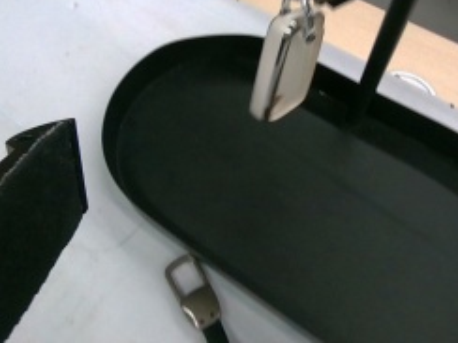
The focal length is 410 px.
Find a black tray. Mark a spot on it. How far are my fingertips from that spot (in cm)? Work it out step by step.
Where the fingertips would meet: at (264, 141), depth ≈ 11.2 cm
Black tray: at (314, 205), depth ≈ 26.7 cm
Forward = object depth − fingertip depth = 26.7 − 11.2 = 15.5 cm
Right of the fingertips ≈ 4.5 cm
Down from the fingertips ≈ 5.1 cm
Distance = √(forward² + right² + down²) = √(15.5² + 4.5² + 5.1²) = 16.9 cm
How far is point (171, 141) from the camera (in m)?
0.29
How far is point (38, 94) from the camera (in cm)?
32.1
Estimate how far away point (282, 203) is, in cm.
26.8
